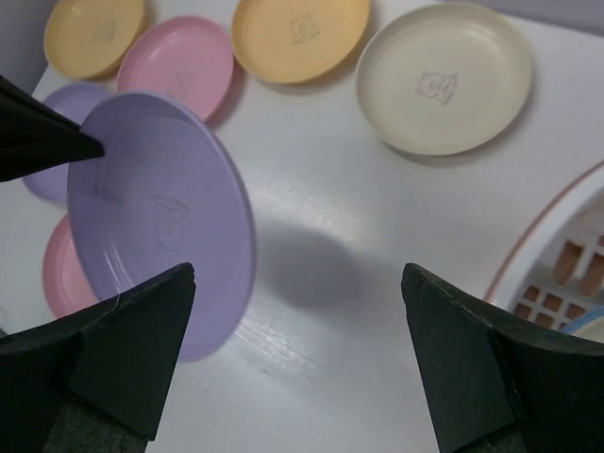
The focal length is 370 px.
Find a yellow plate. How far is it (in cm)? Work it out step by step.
Pixel: (288, 41)
Edge pixels: (232, 41), (358, 41)
Size in pixels = 358 - 232 = 126 px
Real size: about 18.4 cm
Distance from the camera = focal length * real size / size in pixels = 370 * 18.4 / 126 = 54.0 cm
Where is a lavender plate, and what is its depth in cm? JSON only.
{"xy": [156, 205], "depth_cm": 29.2}
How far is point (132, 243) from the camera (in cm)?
31.4
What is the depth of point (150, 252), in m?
0.304
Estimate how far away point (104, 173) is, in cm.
30.7
